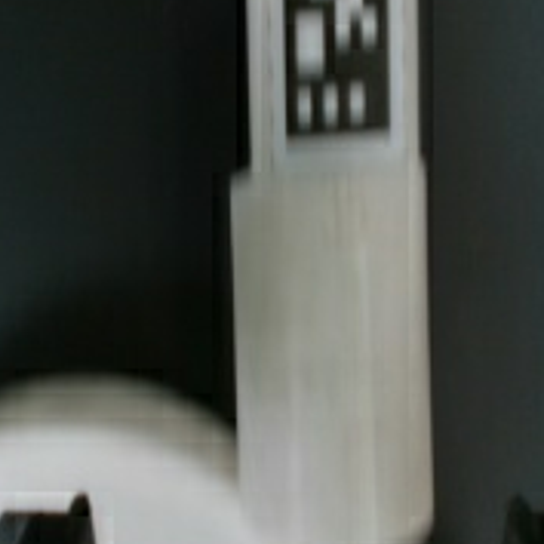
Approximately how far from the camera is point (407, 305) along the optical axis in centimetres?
9.1

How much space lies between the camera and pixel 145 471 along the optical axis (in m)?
0.13

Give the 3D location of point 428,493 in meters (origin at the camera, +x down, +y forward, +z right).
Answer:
(0.024, 0.096, 0.031)

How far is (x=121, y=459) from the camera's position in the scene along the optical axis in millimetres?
130

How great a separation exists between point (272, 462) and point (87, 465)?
0.207ft

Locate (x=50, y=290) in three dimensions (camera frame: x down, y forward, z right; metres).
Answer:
(0.003, 0.128, -0.059)

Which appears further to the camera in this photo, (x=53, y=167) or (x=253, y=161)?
(x=53, y=167)

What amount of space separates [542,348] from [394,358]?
7.1 cm

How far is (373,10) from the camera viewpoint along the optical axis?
0.09 metres

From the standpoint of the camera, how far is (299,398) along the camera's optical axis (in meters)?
0.09

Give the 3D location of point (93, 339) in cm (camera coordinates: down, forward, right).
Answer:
(1.0, 13.0, -4.8)

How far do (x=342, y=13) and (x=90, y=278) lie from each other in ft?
0.25

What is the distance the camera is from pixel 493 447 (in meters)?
0.14

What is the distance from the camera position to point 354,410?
8.8 cm

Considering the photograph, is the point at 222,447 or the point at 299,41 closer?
the point at 299,41

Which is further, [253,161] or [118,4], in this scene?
[118,4]

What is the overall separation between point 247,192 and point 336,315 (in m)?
0.02

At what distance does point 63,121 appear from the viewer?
124 millimetres

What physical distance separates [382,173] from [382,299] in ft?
0.04

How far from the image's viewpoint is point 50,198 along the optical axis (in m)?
0.13
